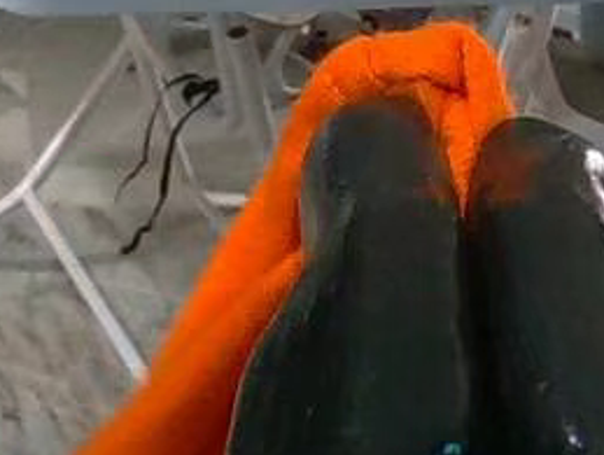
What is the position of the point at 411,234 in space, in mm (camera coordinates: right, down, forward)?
(8, 0, 69)

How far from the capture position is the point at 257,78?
2.827 ft

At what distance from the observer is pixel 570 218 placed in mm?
71

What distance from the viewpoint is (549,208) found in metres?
0.072

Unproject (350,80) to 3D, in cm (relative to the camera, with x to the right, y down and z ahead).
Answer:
(0.5, -1.5, 9.8)

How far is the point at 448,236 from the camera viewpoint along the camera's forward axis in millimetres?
71

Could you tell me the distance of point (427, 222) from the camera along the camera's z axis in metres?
0.071

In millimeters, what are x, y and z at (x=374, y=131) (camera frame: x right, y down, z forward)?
(6, -8, 82)

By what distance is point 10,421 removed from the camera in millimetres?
1106

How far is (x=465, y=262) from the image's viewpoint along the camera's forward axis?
0.072m

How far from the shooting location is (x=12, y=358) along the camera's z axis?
1.173m

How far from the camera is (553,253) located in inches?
2.69
